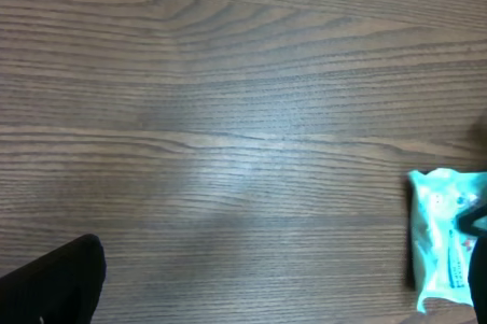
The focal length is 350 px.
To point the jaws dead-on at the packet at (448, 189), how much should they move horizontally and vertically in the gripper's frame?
Move 16.0 centimeters to the right and 12.5 centimeters down.
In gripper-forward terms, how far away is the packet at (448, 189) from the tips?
20.5 centimeters or so.
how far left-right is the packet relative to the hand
Estimate: 16.0 centimeters to the right.
